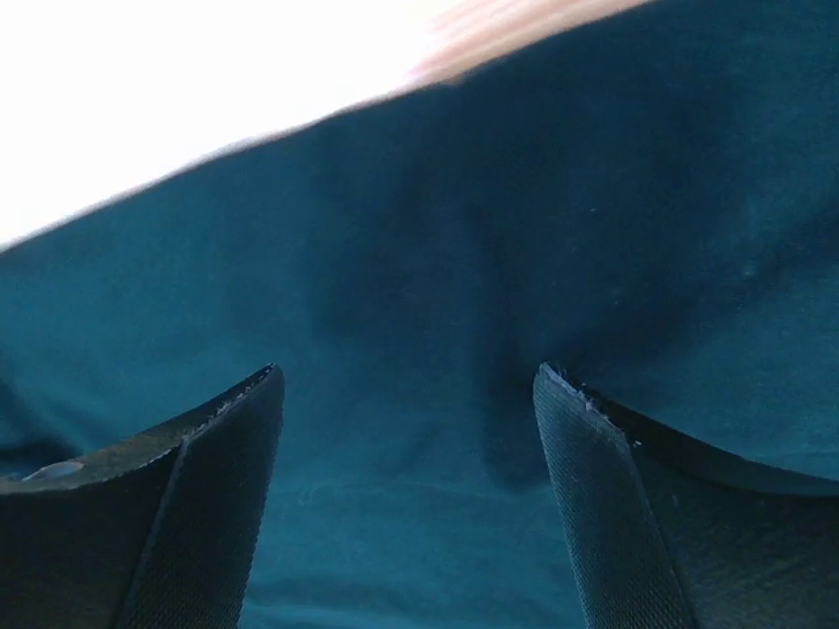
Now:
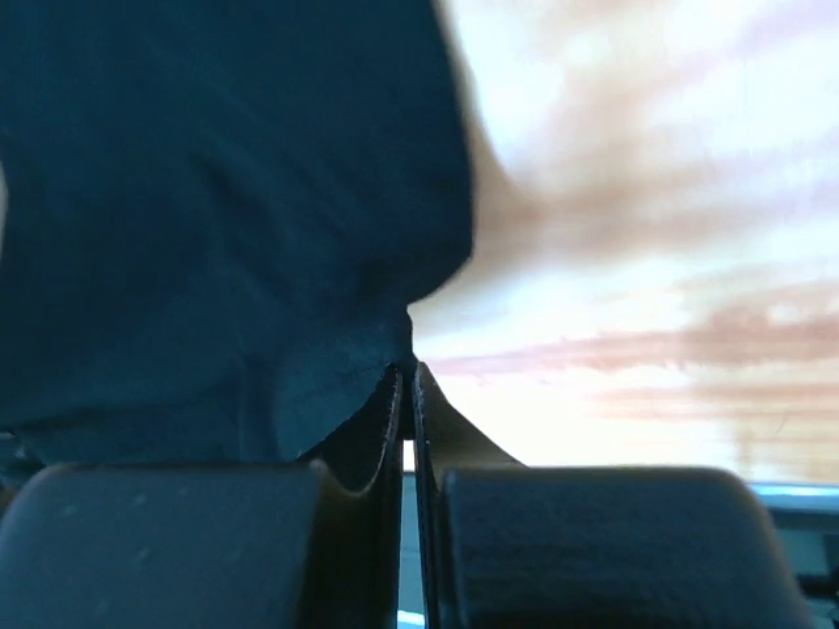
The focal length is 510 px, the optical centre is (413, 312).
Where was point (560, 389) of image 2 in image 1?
out of view
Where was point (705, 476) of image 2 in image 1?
on the gripper
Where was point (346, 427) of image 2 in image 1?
on the gripper
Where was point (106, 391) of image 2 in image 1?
out of view
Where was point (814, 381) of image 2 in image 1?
out of view
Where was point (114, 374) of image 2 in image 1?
out of view
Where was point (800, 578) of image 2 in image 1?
on the gripper
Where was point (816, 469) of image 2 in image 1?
out of view
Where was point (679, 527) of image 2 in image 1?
on the gripper
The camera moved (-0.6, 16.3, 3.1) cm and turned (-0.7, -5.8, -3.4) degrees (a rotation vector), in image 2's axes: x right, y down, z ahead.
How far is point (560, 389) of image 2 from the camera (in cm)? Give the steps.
Match in image 1: out of view, so can't triangulate
Estimated depth ≈ 21.3 cm
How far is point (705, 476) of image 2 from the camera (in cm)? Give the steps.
Match in image 1: it moves with the camera, so can't triangulate
Estimated depth ≈ 3.4 cm
